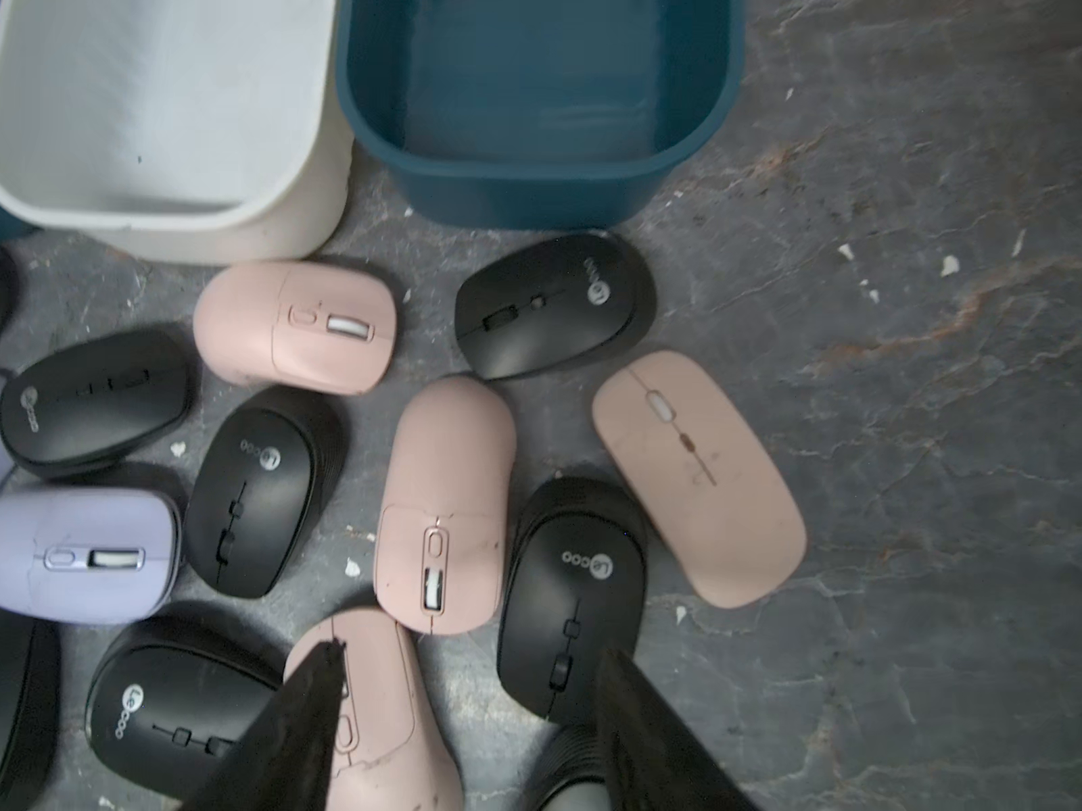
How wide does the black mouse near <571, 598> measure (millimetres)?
Somewhere near 59 millimetres.
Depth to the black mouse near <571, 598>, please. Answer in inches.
Depth: 7.4 inches.
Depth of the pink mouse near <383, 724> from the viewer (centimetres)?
Maybe 18.7 centimetres.
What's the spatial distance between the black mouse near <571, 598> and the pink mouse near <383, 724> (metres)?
Close to 0.091 metres.
